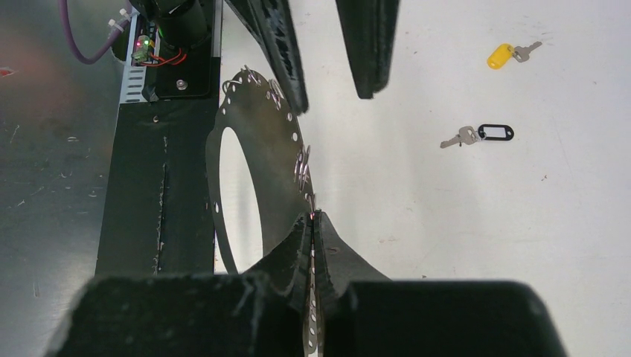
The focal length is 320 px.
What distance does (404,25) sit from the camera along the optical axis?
46.9 centimetres

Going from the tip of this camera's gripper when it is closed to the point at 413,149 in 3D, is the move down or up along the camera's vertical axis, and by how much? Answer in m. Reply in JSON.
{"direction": "up", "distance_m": 0.058}

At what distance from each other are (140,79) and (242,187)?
209 mm

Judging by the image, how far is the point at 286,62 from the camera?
102 mm

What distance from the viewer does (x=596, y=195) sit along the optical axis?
1.335ft

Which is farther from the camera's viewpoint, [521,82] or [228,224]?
[521,82]

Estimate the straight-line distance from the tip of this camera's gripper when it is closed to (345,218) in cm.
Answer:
23.4

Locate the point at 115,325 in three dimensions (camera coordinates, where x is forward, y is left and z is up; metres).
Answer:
(0.030, 0.019, -0.014)

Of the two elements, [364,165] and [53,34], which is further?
[53,34]

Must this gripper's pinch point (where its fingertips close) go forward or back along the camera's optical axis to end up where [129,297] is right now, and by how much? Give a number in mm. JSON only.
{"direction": "back", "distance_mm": 118}

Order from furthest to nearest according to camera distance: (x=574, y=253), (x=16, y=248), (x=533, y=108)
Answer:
(x=533, y=108)
(x=574, y=253)
(x=16, y=248)

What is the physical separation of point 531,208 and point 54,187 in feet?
1.894

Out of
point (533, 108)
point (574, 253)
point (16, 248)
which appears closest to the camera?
point (16, 248)

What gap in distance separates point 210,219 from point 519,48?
494mm

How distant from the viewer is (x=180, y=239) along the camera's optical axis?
36.4 centimetres

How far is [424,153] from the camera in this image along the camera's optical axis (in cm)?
41.0

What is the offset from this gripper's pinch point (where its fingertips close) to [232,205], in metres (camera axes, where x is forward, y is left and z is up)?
(0.224, 0.096, -0.010)

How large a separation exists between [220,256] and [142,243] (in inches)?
3.53

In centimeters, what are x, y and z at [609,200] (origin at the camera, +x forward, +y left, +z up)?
(40.6, -37.4, -2.4)

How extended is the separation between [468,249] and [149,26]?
20.27 inches

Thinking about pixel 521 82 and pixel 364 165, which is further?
pixel 521 82

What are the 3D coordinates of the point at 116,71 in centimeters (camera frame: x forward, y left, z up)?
(42.6, 26.8, 14.7)

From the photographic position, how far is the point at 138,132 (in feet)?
1.310

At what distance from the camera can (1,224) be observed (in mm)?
359

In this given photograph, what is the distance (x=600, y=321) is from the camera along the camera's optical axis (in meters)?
0.359

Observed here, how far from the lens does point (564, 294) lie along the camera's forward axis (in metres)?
0.366

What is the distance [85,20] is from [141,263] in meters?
0.358
